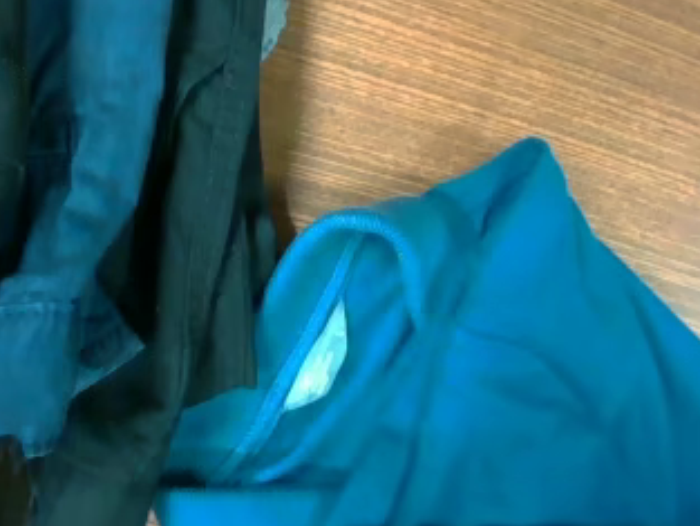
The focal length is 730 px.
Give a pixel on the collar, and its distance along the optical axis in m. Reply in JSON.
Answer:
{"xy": [318, 316], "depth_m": 0.288}

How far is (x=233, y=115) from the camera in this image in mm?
249

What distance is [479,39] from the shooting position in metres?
0.324

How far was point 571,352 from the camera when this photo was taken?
303 mm

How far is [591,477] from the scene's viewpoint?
12.16 inches

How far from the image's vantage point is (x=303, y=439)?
0.293 m

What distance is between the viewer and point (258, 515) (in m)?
0.282

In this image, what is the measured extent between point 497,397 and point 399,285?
6.3 cm

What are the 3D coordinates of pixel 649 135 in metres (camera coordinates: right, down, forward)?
(0.143, -0.061, 0.336)

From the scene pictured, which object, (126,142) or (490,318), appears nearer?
(126,142)

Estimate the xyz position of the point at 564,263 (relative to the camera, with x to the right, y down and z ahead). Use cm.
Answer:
(9.0, 0.0, 30.0)

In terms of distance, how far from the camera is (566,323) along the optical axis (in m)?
0.302

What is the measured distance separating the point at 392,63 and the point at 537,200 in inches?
3.49

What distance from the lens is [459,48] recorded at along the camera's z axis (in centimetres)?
32.2

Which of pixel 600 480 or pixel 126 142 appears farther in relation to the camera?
pixel 600 480

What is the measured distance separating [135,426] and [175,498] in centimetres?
5.1

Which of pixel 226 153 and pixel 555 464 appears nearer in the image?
pixel 226 153

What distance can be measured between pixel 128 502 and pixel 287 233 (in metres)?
0.120
